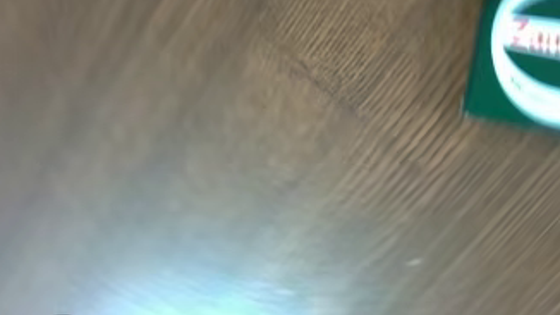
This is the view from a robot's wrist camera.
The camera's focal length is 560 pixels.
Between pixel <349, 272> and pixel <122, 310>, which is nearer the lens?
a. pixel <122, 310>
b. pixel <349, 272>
b
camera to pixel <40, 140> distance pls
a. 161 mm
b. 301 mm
b
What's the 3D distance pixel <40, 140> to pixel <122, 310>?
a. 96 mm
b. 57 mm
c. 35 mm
a
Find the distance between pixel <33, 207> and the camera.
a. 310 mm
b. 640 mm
a
